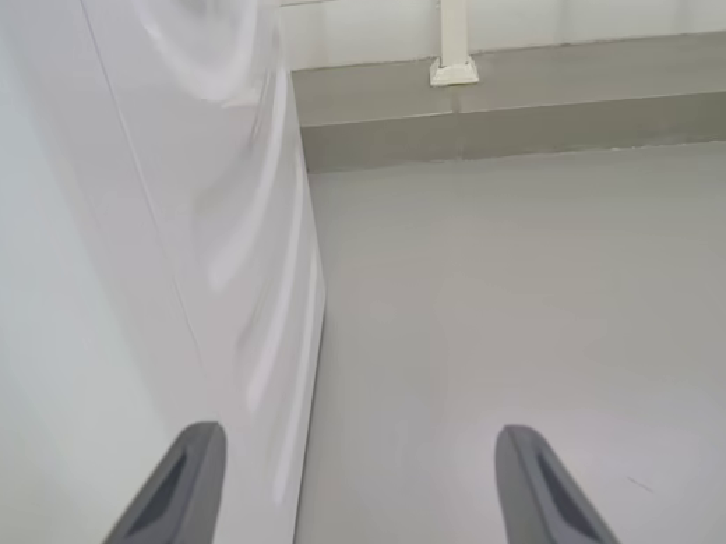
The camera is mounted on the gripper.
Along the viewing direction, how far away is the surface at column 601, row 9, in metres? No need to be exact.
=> 1.22 metres
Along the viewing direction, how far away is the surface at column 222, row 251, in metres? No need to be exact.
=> 0.39 metres
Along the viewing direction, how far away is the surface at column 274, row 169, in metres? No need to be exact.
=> 0.55 metres
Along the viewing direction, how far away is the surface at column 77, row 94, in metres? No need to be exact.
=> 0.24 metres
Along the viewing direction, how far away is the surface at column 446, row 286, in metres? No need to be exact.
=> 0.80 metres
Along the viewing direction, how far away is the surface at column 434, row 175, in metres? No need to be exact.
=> 1.04 metres
